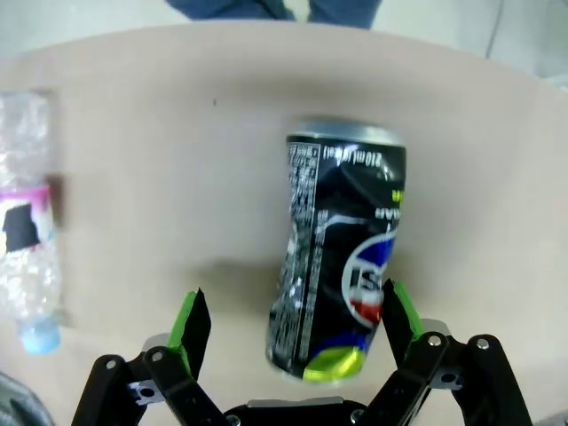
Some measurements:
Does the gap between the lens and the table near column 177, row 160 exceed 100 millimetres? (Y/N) Y.
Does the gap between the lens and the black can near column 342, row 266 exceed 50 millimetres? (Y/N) Y.
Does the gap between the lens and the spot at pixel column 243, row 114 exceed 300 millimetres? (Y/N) N.
